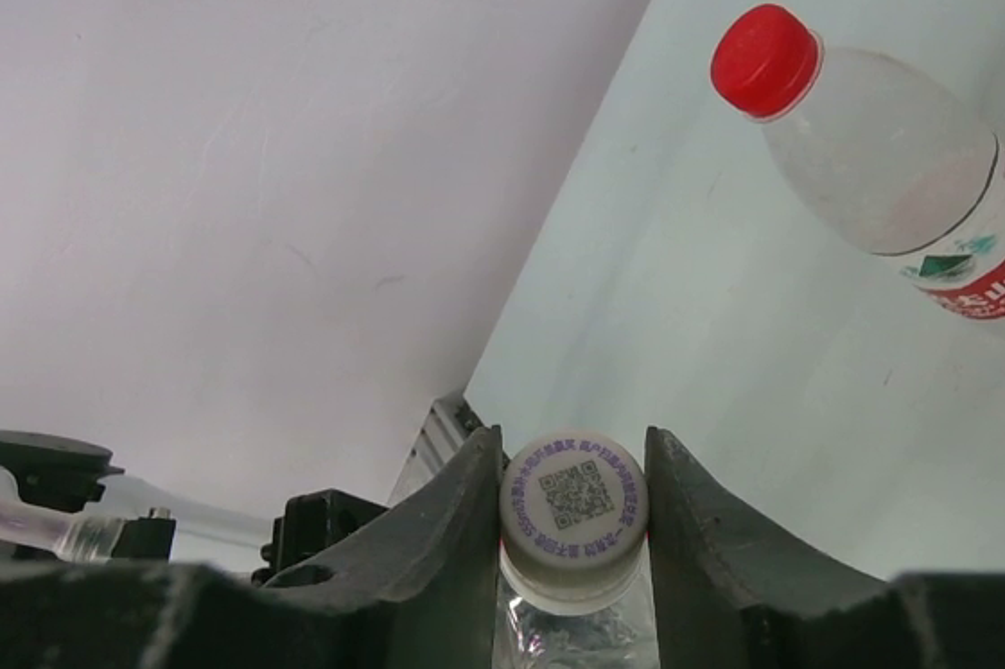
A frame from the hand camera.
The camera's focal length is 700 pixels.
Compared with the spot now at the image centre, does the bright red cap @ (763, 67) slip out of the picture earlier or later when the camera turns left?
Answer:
earlier
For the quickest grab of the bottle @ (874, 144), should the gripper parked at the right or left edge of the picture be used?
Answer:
right
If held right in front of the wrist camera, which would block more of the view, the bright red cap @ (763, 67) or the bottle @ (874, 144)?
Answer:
the bottle
